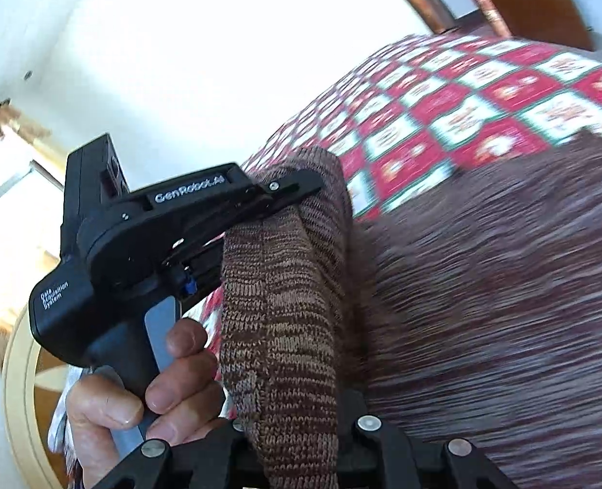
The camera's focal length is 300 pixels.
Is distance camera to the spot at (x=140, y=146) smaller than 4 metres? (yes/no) Yes.
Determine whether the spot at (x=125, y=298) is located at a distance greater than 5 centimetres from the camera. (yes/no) Yes.
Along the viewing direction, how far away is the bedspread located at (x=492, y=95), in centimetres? 28.2 centimetres.
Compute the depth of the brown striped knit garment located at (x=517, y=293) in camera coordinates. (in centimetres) 13.2 centimetres.
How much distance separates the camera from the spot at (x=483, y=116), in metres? 0.270 metres.
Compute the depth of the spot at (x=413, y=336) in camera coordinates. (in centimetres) 17.4 centimetres.
